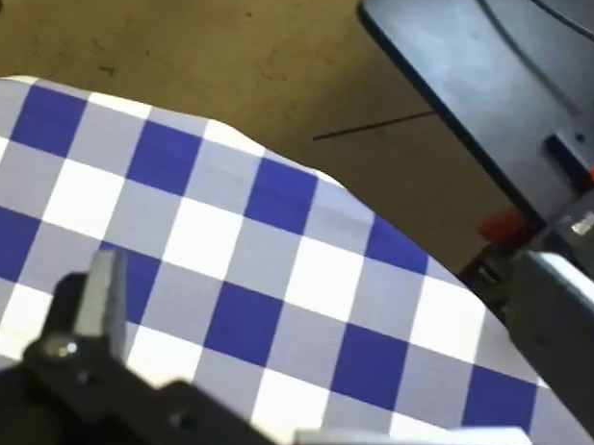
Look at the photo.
In this image, the depth of point (x=462, y=0) is roughly 534 millimetres.
As the crow flies, point (x=478, y=70) to point (x=242, y=210) is 198 millimetres.
From the camera's viewpoint, the closer of point (x=334, y=389) and point (x=579, y=275) is point (x=579, y=275).
